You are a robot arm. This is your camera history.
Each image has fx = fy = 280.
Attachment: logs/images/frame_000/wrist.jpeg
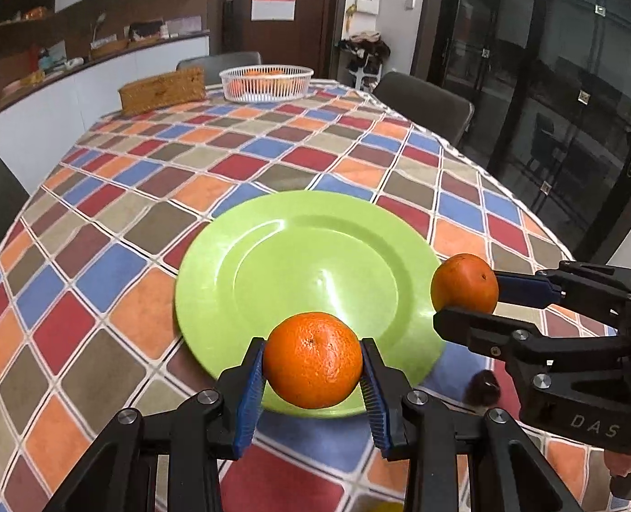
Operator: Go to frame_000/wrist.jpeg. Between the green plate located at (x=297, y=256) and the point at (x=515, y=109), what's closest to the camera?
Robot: the green plate located at (x=297, y=256)
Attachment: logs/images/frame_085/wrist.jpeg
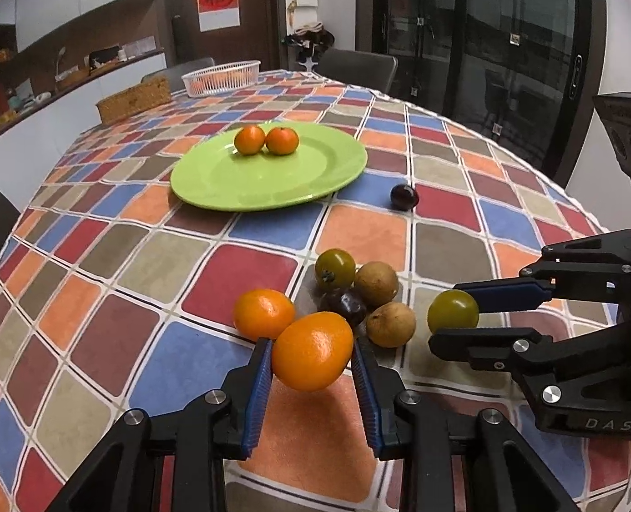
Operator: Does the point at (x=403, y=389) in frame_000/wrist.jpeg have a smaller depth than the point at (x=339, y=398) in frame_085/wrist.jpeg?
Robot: yes
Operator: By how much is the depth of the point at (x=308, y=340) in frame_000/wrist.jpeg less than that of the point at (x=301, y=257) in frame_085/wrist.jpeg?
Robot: 11.5 centimeters
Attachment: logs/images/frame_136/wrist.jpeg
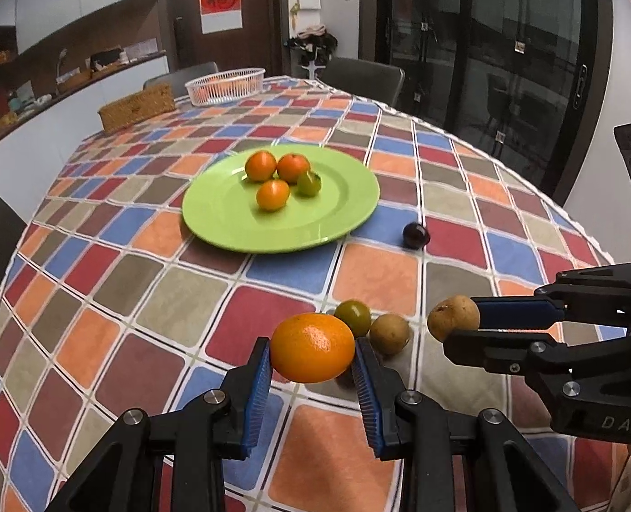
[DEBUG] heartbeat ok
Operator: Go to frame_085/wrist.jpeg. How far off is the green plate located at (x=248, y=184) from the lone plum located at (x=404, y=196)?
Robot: approx. 15.7 centimeters
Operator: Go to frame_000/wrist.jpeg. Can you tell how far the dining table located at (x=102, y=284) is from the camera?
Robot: approx. 21.0 centimeters
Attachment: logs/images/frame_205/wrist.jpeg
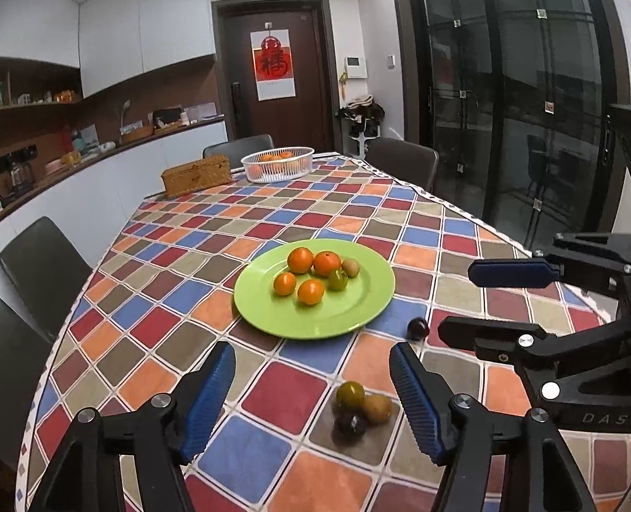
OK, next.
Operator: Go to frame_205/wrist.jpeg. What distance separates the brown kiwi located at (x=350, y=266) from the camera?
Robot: approx. 39.6 centimeters
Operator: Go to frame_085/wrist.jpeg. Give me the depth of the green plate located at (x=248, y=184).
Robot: approx. 27.9 centimeters
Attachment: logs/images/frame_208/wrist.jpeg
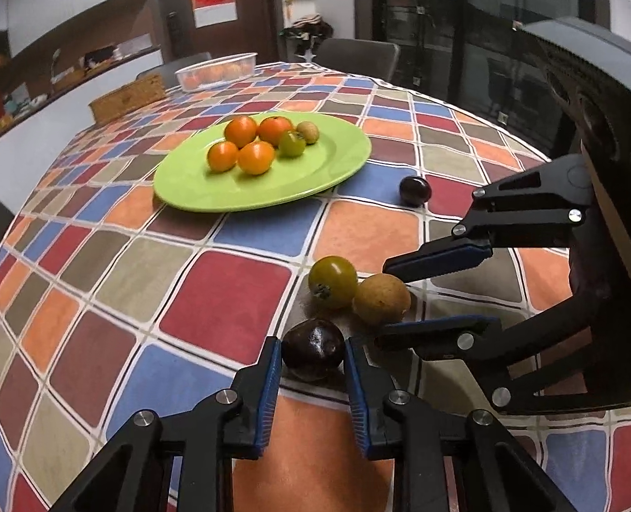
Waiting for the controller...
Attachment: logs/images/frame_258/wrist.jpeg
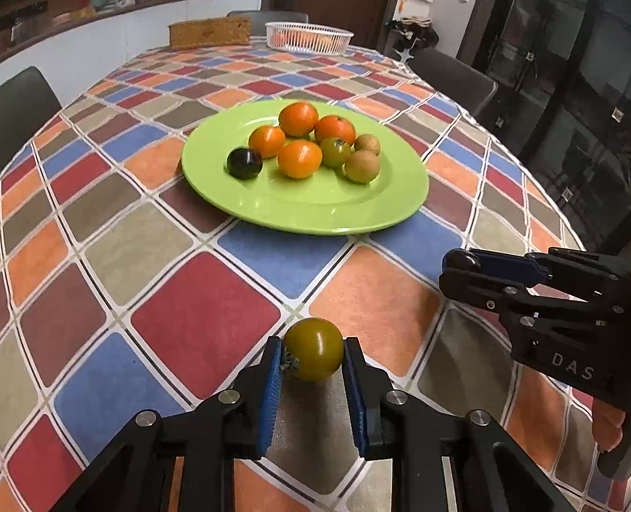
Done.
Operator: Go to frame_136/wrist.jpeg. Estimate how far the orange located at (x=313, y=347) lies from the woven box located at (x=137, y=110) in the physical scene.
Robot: approx. 94.6 centimeters
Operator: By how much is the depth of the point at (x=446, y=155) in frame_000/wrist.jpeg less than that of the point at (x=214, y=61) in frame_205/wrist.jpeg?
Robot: 117.0 centimeters
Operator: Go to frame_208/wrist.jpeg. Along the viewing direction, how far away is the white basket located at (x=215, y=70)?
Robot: approx. 63.3 centimeters
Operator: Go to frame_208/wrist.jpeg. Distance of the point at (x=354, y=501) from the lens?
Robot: approx. 8.3 centimeters
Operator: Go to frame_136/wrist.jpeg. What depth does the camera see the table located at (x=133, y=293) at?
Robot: approx. 22.2 centimeters
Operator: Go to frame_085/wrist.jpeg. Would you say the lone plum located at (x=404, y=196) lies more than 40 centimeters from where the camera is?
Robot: no
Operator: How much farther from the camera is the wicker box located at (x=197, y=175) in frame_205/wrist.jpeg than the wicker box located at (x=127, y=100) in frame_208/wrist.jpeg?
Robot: 28.3 centimeters
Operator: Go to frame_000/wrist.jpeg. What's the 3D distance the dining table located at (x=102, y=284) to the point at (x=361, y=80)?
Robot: approx. 210.3 centimeters
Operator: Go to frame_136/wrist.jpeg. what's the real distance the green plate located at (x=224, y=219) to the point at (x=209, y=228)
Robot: approx. 2.7 centimeters
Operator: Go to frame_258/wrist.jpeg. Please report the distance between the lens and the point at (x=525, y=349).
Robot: approx. 8.9 centimeters
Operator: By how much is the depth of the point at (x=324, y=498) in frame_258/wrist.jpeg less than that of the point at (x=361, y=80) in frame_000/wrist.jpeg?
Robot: 165.4 centimeters
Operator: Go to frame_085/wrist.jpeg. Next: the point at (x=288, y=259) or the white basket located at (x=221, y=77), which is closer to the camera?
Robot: the point at (x=288, y=259)
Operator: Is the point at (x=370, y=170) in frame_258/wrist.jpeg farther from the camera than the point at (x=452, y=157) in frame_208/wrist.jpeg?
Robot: no
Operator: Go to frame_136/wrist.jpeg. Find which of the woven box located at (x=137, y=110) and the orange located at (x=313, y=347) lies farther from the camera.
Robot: the woven box
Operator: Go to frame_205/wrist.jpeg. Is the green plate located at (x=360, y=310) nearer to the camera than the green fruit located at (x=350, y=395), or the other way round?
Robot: the green fruit
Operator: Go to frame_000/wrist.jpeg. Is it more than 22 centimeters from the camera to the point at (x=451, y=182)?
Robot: yes
